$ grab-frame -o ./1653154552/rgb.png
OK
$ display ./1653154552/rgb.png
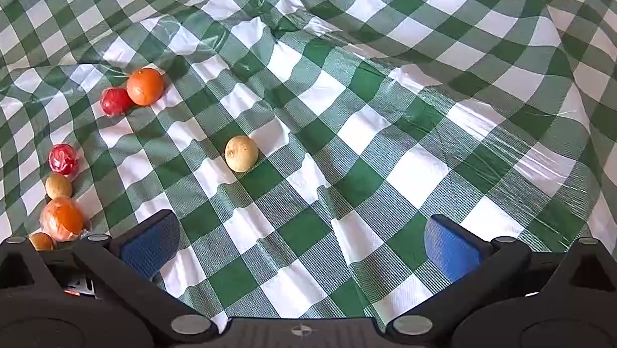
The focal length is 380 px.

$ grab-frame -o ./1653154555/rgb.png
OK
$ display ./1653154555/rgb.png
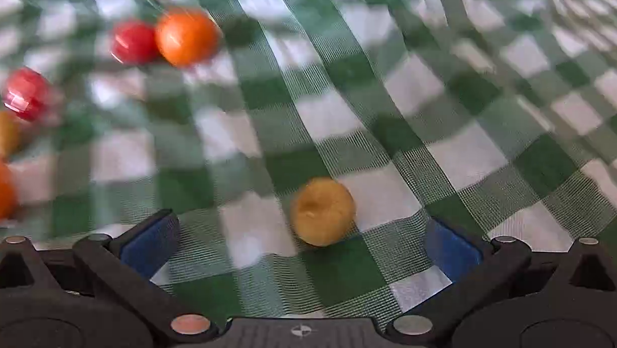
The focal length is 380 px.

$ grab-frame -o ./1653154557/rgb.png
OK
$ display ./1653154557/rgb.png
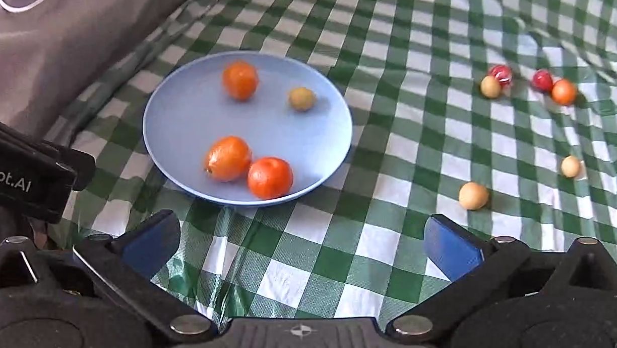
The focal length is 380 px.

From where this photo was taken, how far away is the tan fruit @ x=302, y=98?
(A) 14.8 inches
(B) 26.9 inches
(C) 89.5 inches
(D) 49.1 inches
(A) 14.8 inches
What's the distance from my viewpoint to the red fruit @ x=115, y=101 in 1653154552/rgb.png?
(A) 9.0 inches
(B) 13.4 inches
(B) 13.4 inches
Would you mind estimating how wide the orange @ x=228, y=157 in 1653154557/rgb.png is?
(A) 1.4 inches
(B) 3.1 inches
(A) 1.4 inches
